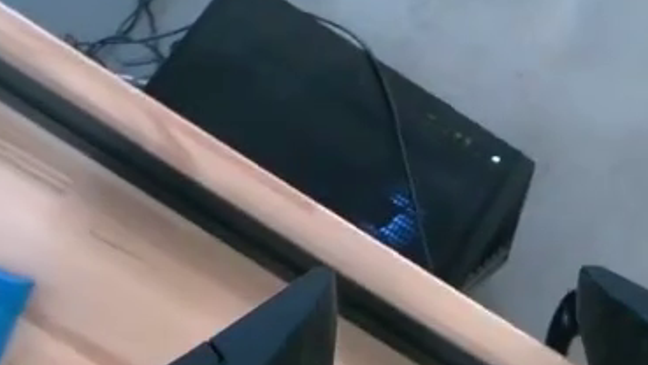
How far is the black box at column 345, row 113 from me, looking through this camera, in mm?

707 mm

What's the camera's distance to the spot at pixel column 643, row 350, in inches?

2.9 in

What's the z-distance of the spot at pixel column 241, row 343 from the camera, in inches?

3.0 in

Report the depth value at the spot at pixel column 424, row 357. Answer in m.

0.318 m

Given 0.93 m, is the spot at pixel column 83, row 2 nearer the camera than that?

nope

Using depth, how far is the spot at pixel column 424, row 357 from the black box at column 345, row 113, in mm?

432 mm

